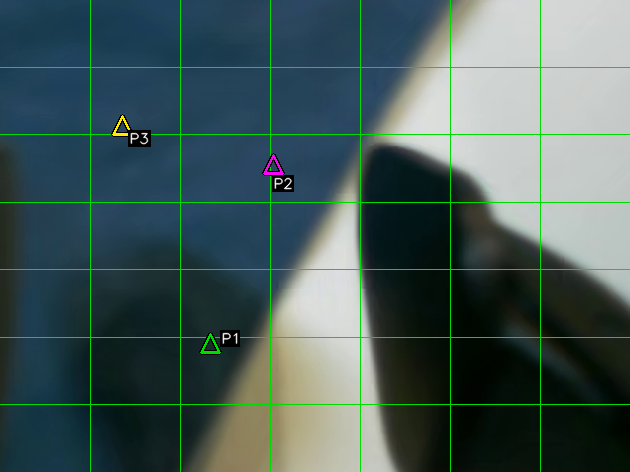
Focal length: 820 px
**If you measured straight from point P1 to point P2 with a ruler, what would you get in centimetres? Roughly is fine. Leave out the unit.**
3

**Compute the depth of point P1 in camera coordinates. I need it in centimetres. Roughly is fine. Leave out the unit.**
14

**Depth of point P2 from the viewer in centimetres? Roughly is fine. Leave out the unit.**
15

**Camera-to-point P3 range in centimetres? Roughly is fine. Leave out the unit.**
14

